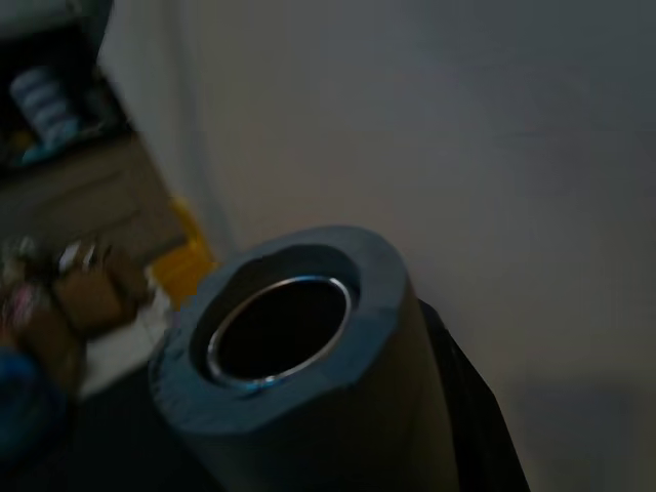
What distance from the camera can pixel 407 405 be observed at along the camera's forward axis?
0.066m

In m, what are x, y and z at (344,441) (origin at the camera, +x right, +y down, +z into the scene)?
(0.002, 0.029, 0.061)

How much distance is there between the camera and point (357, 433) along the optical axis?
6.1 cm

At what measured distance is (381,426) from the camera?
63 millimetres

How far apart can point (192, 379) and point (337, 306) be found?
0.024 metres

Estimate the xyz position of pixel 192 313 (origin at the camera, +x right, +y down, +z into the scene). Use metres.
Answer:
(-0.022, 0.012, 0.067)

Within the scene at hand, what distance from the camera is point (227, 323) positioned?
66mm

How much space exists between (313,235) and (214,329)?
0.022m

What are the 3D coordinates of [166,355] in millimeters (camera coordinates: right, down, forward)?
(-24, 17, 62)

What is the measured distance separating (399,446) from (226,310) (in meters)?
0.035

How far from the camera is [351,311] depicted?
0.209 feet

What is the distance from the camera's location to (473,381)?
7.2cm

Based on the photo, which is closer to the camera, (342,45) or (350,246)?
(350,246)

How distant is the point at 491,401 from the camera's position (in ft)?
0.244

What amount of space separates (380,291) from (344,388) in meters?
0.015

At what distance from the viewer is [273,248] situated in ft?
0.236

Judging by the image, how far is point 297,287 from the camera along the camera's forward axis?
67mm
